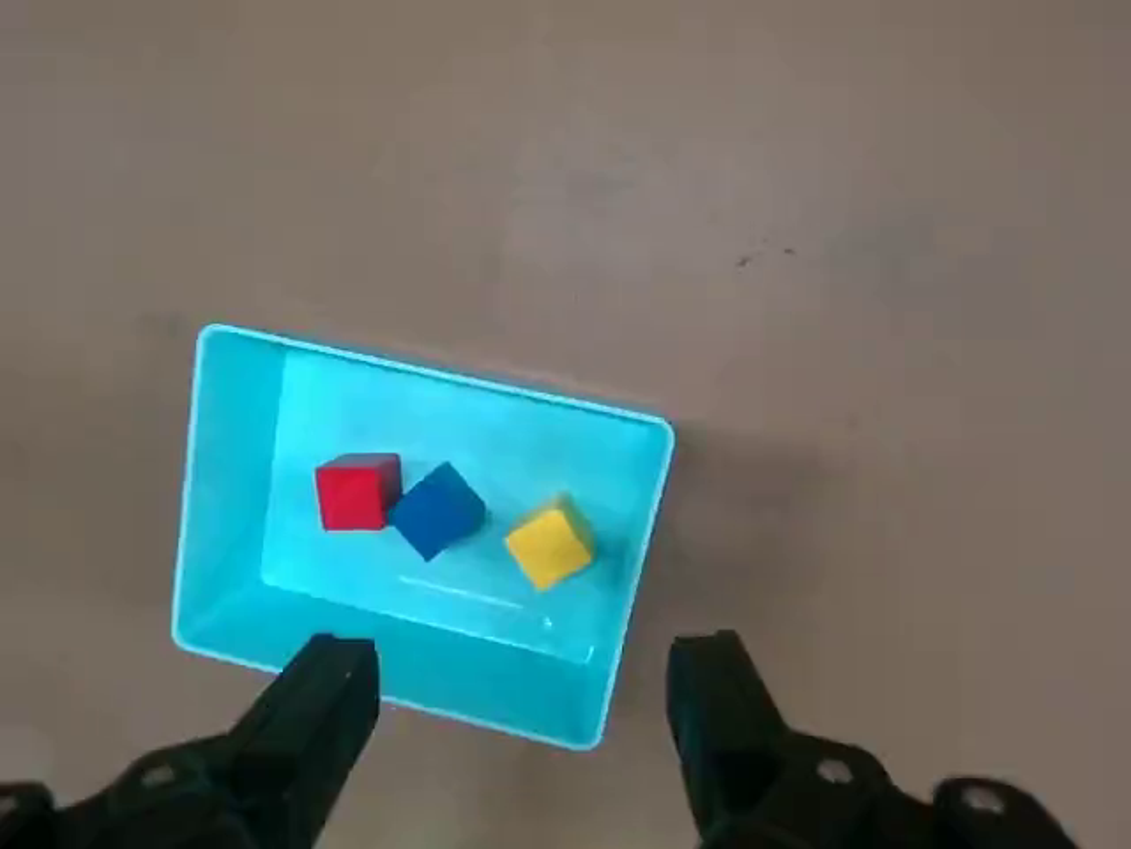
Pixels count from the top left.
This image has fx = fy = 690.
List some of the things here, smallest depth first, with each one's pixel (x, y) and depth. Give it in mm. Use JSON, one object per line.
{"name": "yellow cube", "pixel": [554, 543], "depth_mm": 496}
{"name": "blue cube", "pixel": [440, 510], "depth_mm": 505}
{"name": "red cube", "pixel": [356, 492], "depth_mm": 506}
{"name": "light blue plastic bin", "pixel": [462, 635], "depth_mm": 571}

